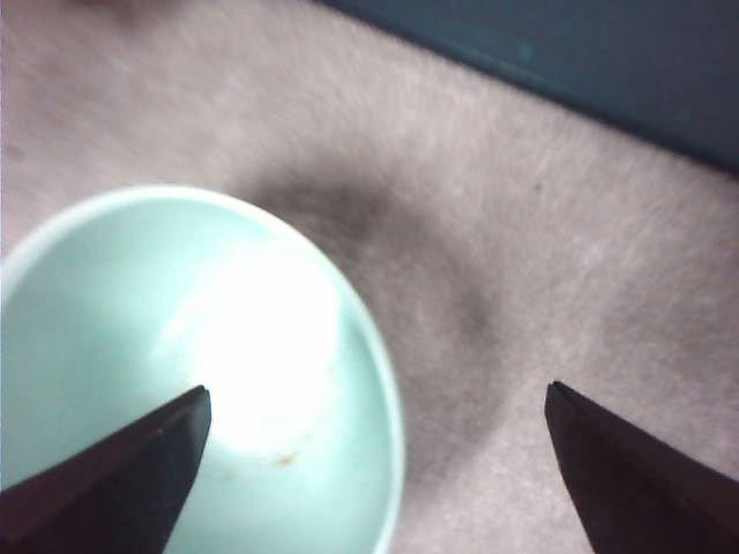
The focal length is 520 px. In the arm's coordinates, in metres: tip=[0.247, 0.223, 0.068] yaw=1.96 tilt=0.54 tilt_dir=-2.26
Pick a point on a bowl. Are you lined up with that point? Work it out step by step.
Bowl: pixel (150, 293)
Going straight down, the gripper lands at: (420, 381)
Gap right in the image ≈ -0.081 m
Gap up in the image ≈ 0.028 m
Image right, in the arm's axes = (cos(yaw), sin(yaw)) = (cos(1.96), sin(1.96)) = (-0.379, 0.925)
Image up, in the arm's axes = (-sin(yaw), cos(yaw)) = (-0.925, -0.379)
Move = gap right × image right + gap up × image up = -0.081 × (-0.379, 0.925) + 0.028 × (-0.925, -0.379) = (0.005, -0.086) m
Goal = tip + move = (0.247, 0.223) + (0.005, -0.086) = (0.252, 0.137) m
Distance to move = √(0.005² + (-0.086)²) = 0.086 m
Lined up (within 0.02 m)? 0.086 ≥ 0.02, so no
